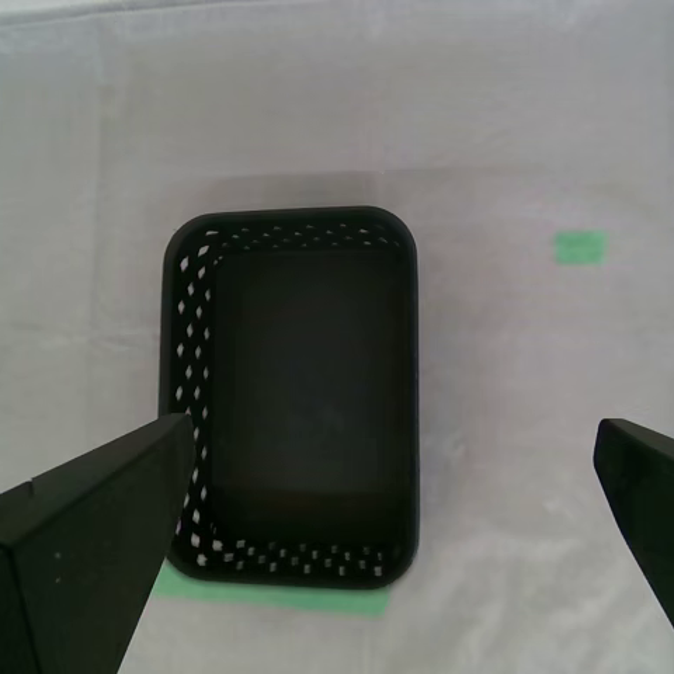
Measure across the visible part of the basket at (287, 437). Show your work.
True size ≈ 19.3 cm
Endpoints: (286, 211), (289, 585)
Apparent size = √((289 − 286)² + (585 − 211)²) = 374 px
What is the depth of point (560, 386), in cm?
31.2
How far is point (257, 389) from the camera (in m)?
0.34
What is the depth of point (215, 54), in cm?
36.0
